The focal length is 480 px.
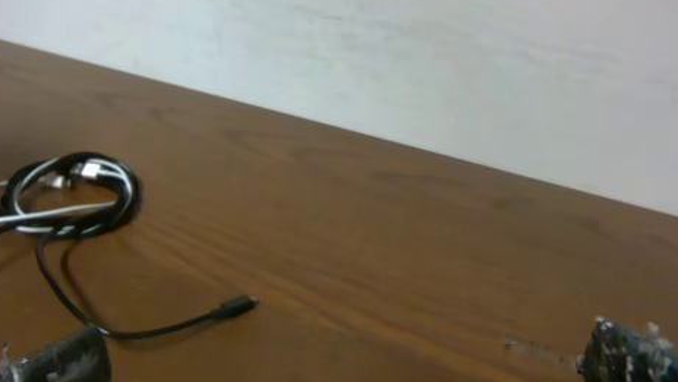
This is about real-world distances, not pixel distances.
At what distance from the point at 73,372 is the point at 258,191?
15.98 inches

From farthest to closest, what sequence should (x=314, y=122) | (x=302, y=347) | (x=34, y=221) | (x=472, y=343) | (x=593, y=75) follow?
(x=314, y=122) → (x=593, y=75) → (x=34, y=221) → (x=472, y=343) → (x=302, y=347)

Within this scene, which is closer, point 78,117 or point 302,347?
point 302,347

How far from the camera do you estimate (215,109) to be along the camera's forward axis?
2.164 feet

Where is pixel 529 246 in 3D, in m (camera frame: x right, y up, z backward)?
(0.187, -0.055, -0.464)

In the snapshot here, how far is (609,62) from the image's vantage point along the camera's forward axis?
0.517 m

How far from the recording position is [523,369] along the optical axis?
0.326 meters

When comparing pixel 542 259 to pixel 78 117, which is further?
pixel 78 117

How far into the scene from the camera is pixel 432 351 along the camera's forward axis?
1.076 ft

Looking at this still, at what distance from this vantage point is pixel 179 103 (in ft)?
2.160

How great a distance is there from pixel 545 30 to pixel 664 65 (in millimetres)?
126

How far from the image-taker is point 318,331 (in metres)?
0.331

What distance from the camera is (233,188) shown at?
1.586 ft

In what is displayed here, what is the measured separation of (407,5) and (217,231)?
348 millimetres

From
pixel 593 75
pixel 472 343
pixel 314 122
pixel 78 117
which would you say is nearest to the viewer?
pixel 472 343

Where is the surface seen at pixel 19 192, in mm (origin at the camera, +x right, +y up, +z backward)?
(-269, -1, -397)

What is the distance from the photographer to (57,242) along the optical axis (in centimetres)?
37.4

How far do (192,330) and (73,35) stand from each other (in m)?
0.631

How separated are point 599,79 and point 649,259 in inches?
7.93

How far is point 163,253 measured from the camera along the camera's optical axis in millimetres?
379

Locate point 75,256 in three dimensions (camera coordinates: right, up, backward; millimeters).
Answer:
(-203, -51, -362)

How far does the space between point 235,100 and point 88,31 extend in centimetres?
26.3

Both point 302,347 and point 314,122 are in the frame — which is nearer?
point 302,347
